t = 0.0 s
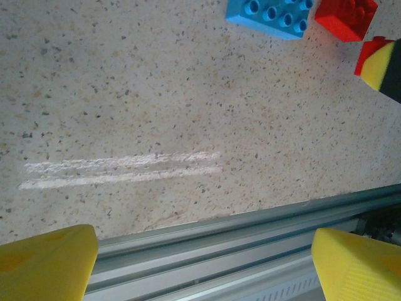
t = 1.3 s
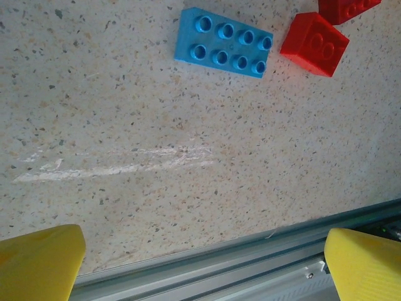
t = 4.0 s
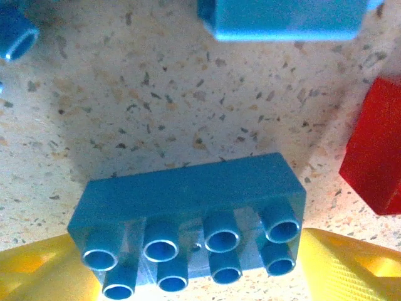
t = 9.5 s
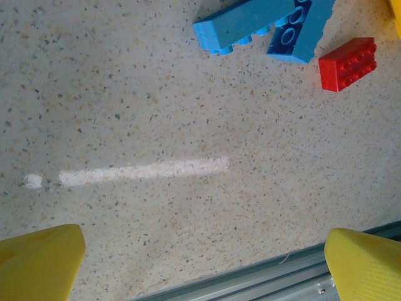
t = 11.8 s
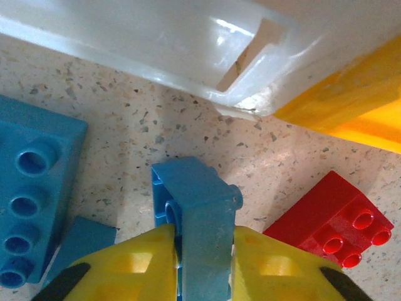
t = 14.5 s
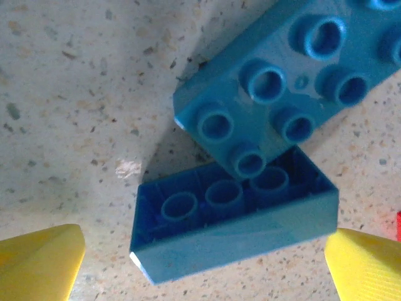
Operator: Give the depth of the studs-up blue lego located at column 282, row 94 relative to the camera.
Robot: 2.4 inches
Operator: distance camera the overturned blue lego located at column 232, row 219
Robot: 2.9 inches
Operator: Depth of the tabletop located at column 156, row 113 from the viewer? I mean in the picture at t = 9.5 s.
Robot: 7.4 inches
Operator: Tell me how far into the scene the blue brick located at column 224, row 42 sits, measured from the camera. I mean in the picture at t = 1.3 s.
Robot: 6.2 inches
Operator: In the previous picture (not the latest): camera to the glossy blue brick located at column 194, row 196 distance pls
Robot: 3.0 inches
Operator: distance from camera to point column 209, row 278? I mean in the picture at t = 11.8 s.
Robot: 3.4 inches
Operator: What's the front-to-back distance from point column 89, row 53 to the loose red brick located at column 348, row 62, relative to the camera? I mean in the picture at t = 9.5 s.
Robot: 2.3 inches
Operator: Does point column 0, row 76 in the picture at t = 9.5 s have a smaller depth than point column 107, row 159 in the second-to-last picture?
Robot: No
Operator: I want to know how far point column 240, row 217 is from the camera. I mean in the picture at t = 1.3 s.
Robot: 10.1 inches
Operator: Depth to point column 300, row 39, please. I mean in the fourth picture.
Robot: 7.0 inches
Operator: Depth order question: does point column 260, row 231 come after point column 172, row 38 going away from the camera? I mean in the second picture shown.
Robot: Yes
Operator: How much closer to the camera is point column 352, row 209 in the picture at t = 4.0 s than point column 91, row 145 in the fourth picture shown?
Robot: 3.2 inches
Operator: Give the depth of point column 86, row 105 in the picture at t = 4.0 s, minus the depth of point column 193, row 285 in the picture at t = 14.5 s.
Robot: -2.8 inches
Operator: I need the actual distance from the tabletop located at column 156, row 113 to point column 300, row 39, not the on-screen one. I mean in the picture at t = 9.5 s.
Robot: 4.7 inches
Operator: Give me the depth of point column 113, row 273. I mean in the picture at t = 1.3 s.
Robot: 8.7 inches
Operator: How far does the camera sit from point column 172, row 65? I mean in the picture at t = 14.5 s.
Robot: 3.0 inches
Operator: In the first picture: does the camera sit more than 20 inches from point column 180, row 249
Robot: No
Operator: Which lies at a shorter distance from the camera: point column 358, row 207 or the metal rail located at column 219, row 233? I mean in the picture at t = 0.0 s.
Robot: The metal rail located at column 219, row 233
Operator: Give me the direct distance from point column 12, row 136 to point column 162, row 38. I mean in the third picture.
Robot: 2.0 inches
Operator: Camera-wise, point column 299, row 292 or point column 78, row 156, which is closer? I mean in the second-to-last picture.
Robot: Point column 299, row 292
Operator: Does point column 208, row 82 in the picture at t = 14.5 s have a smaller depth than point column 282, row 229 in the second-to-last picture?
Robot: Yes
